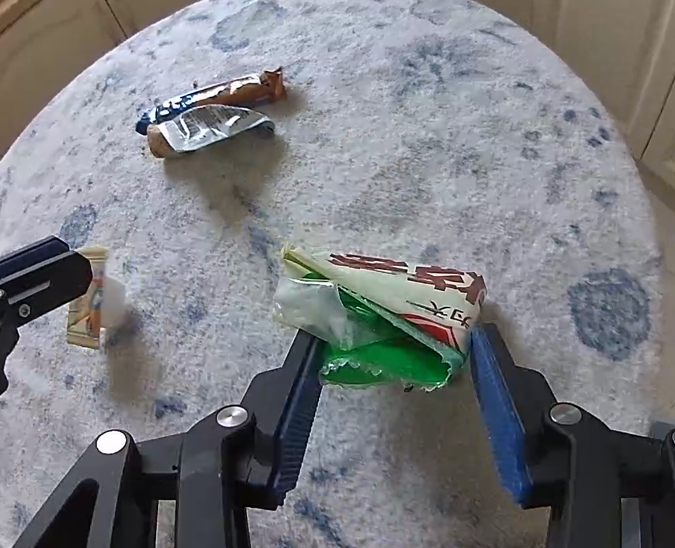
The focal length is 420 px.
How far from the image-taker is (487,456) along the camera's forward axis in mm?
127

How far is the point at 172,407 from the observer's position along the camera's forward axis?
0.534 ft

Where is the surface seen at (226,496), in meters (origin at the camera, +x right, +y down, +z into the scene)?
(-0.020, 0.038, 0.063)

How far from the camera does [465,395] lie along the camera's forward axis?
0.14 m

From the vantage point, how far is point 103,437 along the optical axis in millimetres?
74

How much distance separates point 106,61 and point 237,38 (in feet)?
0.54

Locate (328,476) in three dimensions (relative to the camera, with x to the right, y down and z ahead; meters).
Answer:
(-0.005, 0.072, 0.137)

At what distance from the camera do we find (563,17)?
69.2 cm

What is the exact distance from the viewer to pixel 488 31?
223mm

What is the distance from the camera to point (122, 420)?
165 millimetres

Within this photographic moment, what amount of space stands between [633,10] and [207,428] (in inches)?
35.12

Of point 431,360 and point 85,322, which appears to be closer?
point 431,360

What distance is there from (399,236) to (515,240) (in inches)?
1.87

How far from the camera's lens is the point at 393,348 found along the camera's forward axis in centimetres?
11.3

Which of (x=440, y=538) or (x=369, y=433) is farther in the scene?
(x=369, y=433)

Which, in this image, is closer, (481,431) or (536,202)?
(481,431)

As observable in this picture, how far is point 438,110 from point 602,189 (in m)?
0.09

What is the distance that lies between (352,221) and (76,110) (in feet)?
0.97

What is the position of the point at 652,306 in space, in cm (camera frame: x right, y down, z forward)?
(12.1, 1.6, 13.0)

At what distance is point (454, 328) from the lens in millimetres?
113

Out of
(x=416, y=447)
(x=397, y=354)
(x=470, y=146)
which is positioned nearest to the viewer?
(x=397, y=354)

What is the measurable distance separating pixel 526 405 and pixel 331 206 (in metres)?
0.13

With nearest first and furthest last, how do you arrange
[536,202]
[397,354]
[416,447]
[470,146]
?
[397,354], [416,447], [536,202], [470,146]
